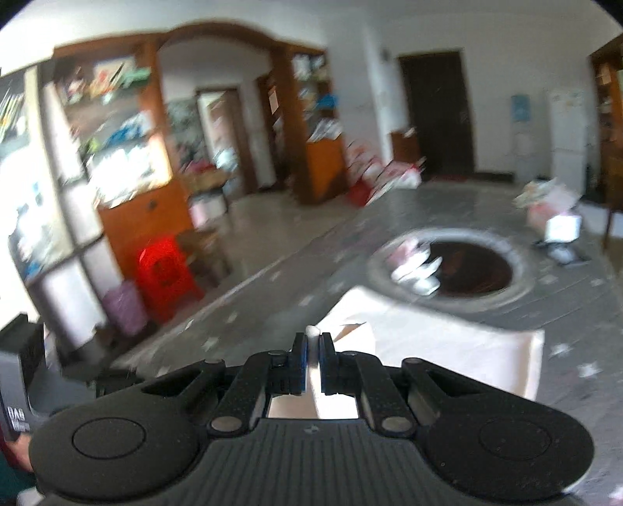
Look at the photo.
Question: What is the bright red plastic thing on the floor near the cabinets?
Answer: It looks like a plastic stool.

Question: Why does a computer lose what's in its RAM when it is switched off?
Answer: Ordinary RAM needs constant power to hold its data, so the contents vanish when the power goes.

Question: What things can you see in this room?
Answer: I can see a black gripper holding a white cloth, a grey table with a round dark centre, a tissue box, a red plastic stool, wooden cabinets with shelves, a dark door and a white fridge-like appliance.

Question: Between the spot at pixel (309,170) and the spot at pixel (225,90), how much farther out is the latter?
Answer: 2.4 feet.

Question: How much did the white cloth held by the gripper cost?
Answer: I can't tell its price from a photo.

